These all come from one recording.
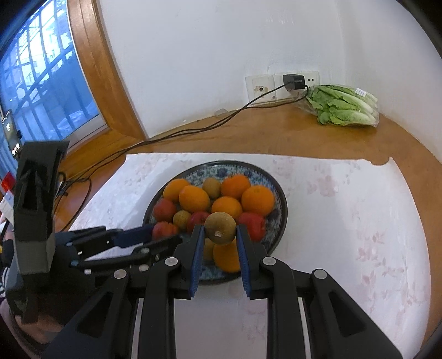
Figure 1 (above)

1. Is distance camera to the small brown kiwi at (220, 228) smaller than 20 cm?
yes
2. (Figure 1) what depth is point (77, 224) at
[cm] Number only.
25.4
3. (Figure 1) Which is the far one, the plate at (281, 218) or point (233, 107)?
point (233, 107)
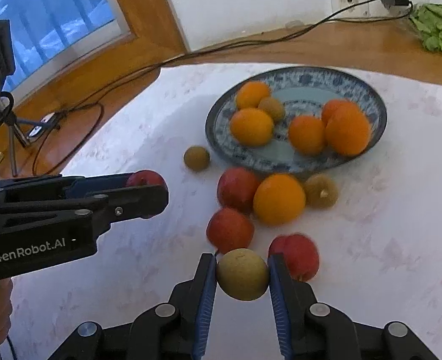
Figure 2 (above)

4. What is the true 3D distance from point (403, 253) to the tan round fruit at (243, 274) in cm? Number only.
11.3
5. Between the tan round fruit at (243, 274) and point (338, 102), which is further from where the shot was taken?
point (338, 102)
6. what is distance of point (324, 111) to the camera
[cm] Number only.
20.6
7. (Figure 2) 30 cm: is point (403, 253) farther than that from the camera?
no
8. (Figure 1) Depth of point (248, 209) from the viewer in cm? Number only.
17.0
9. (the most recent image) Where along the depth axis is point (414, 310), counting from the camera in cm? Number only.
10.9
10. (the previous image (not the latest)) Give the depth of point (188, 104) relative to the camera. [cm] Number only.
44.8
